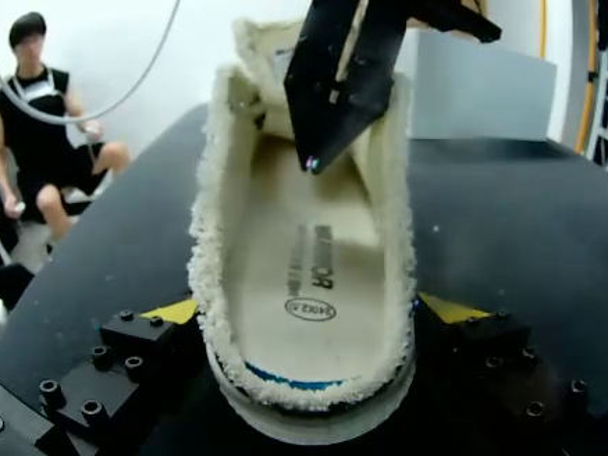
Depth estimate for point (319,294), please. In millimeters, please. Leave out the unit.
109
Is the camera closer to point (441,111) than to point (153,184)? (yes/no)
No
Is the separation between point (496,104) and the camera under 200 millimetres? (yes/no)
No
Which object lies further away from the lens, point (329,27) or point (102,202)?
point (102,202)
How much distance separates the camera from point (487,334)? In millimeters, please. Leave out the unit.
67
